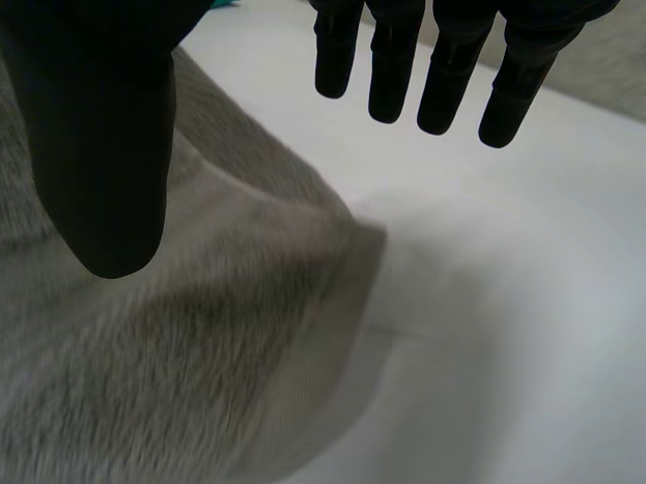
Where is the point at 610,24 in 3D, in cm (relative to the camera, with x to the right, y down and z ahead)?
(33.6, -25.5, 47.2)

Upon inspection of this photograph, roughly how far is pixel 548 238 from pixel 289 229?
0.525 ft

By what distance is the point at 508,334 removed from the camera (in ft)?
0.612

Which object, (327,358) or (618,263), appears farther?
(618,263)

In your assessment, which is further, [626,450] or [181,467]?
[626,450]

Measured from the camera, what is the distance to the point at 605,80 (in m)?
0.495

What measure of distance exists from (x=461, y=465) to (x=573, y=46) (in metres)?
0.555

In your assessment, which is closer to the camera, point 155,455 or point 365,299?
point 155,455

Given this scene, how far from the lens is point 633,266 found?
0.240m

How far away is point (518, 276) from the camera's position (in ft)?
0.719

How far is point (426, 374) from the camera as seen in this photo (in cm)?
16.4

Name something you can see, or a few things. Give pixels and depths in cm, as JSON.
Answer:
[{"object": "grey towel", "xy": [149, 357], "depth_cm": 15.0}]

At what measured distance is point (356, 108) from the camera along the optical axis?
1.214ft

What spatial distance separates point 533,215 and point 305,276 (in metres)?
0.170

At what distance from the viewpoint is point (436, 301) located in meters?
0.196

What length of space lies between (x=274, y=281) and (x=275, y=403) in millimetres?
58

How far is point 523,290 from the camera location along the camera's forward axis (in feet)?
0.691

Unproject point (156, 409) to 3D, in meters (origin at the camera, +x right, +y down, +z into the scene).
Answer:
(-0.056, 0.057, 0.137)
